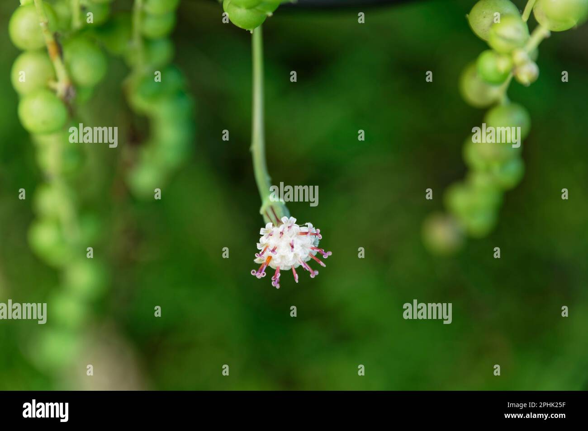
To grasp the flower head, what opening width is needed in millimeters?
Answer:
13mm
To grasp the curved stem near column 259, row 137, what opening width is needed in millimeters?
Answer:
2mm
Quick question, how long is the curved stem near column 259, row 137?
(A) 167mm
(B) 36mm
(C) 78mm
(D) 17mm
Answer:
B
